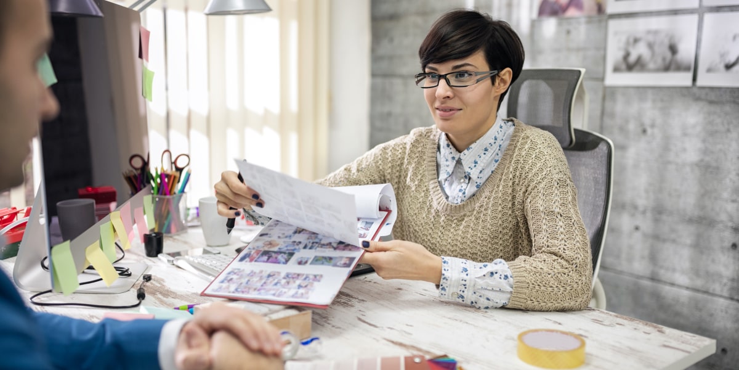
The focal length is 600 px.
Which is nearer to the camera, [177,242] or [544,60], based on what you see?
[177,242]

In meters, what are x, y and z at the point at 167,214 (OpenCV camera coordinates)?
(-0.59, 0.09, 1.75)

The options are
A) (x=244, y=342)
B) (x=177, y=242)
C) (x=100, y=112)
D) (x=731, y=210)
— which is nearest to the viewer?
(x=244, y=342)

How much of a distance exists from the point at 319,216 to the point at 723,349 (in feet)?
6.23

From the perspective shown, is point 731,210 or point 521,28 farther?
point 521,28

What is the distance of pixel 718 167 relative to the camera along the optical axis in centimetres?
221

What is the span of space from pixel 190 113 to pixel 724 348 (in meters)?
2.52

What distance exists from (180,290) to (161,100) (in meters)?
1.70

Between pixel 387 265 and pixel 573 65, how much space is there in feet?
5.95

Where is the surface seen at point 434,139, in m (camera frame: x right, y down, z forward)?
(0.18, -0.13, 1.69)

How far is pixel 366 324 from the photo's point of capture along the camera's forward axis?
112 cm

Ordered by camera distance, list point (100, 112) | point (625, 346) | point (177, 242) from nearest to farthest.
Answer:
point (625, 346) < point (100, 112) < point (177, 242)

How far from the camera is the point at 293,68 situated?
10.8ft

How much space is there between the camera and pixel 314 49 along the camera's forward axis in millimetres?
3377

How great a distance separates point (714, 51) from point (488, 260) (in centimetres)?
134

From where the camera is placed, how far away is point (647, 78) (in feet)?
7.78

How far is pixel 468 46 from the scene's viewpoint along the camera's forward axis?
1.51 meters

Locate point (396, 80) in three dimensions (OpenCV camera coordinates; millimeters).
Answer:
(156, -608, 3465)

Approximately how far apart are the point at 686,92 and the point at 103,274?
2.11m

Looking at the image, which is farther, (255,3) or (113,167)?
(255,3)

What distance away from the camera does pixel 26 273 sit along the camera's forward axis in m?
1.32

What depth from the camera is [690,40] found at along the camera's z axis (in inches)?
88.0

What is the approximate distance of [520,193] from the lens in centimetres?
143
